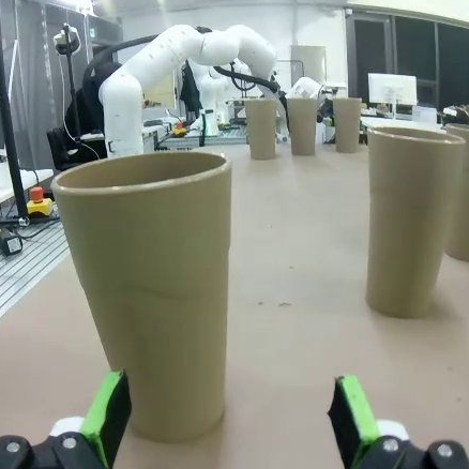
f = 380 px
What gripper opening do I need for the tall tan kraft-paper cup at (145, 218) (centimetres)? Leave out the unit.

7

